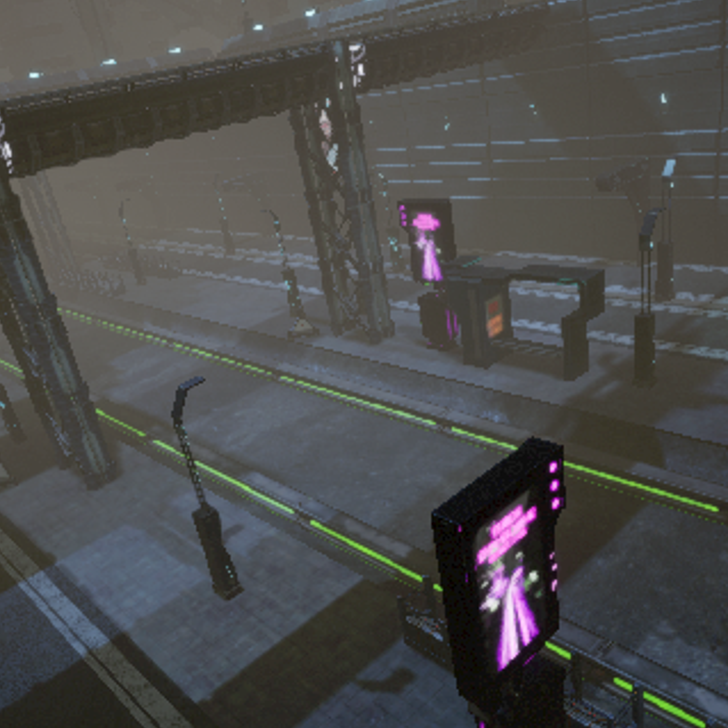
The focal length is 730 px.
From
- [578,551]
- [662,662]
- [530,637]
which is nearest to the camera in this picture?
[530,637]

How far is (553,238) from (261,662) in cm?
3033

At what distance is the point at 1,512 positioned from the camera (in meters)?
23.9

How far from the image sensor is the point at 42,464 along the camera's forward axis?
26.8 m

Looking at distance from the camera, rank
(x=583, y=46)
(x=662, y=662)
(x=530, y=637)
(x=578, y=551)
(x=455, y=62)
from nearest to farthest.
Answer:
(x=530, y=637) → (x=662, y=662) → (x=578, y=551) → (x=455, y=62) → (x=583, y=46)

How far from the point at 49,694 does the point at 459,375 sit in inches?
697

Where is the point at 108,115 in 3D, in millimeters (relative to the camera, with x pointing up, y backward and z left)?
(7514, -22640, 7867)

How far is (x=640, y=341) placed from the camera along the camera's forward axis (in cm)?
2403

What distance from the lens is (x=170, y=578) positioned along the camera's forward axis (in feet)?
62.4

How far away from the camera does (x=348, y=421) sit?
28402mm

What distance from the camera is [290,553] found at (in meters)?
19.2

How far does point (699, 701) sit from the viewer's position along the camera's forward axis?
44.4 feet

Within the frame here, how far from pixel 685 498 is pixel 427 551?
717cm

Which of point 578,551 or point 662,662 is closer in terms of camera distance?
point 662,662

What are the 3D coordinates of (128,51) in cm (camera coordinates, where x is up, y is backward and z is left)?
(3382, -8154, 2589)

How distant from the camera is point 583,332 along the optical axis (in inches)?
1013

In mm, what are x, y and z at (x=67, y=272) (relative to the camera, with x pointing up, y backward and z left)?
(6507, -53305, 21853)

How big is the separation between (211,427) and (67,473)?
20.2 ft

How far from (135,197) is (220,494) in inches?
2183

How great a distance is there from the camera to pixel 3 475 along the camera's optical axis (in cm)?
2567

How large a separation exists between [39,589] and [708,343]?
931 inches
